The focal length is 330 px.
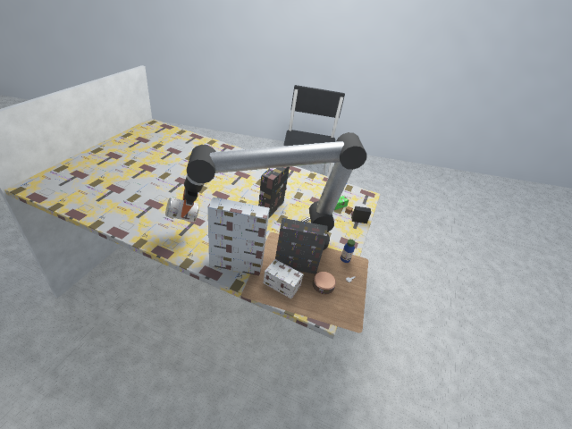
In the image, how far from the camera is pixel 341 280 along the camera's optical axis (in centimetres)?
126.9

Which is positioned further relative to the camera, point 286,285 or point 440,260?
point 440,260

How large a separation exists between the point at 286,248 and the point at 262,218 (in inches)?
7.98

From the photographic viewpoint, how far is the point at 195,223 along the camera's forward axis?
1.402 meters

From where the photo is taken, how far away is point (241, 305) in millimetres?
2010

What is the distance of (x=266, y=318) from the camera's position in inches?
77.22

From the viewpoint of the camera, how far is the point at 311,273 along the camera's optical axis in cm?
127.3

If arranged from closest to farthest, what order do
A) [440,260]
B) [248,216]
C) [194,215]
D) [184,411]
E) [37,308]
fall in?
[248,216] < [194,215] < [184,411] < [37,308] < [440,260]

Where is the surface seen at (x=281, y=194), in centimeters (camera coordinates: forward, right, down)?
(152.3, -1.9, -9.3)

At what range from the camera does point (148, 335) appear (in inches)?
70.35

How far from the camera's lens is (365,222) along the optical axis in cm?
155.3

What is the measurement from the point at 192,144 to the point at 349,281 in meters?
1.216

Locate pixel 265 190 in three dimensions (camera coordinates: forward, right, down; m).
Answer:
(1.402, -0.086, -0.101)

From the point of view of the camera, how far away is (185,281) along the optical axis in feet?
6.860

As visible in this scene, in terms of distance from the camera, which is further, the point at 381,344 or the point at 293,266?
the point at 381,344

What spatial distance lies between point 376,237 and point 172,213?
1.865 m

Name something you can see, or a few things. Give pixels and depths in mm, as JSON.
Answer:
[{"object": "can", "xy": [323, 282], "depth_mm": 1202}, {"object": "box", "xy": [237, 235], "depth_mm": 1116}]

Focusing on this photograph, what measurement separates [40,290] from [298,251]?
1663mm
